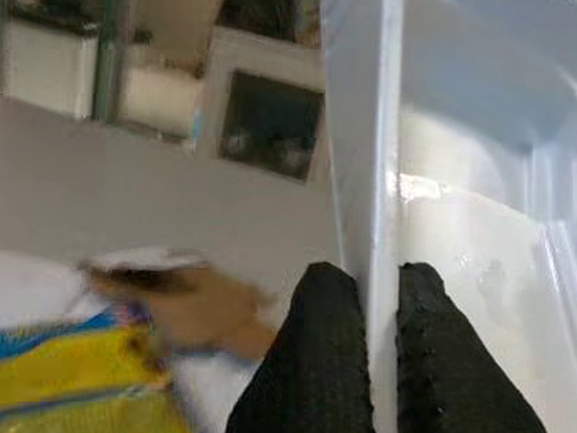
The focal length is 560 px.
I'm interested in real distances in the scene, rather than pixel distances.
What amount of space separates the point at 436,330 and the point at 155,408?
0.629 ft

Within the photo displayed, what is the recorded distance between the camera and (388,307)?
7.8 centimetres

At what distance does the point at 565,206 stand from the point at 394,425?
0.421ft

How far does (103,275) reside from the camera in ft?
1.119

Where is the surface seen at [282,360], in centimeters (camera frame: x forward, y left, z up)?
(6.7, 0.1, -1.7)

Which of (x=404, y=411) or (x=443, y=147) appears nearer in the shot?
(x=404, y=411)

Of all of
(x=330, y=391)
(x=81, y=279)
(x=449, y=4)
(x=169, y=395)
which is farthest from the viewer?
(x=81, y=279)

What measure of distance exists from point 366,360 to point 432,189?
9.2cm

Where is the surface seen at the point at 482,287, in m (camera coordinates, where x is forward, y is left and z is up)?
(0.140, -0.050, -0.018)

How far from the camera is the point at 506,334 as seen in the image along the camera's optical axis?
13.5 cm

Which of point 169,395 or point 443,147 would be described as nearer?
point 443,147

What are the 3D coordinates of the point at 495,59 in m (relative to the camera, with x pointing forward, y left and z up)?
(0.160, -0.060, 0.045)

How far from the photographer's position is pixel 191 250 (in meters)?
0.461

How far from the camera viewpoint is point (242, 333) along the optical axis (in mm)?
319

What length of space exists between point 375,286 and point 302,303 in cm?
1.2

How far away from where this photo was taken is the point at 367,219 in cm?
8.7

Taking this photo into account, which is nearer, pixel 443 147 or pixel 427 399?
pixel 427 399

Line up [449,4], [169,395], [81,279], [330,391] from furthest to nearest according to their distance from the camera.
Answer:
[81,279] > [169,395] > [449,4] > [330,391]

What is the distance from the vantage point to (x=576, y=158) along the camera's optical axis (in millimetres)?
178

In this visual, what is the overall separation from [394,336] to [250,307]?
0.282 metres

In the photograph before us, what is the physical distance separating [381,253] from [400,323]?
0.039 feet

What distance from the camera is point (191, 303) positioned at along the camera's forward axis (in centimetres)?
32.9

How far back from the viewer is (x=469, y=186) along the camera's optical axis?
0.159 metres
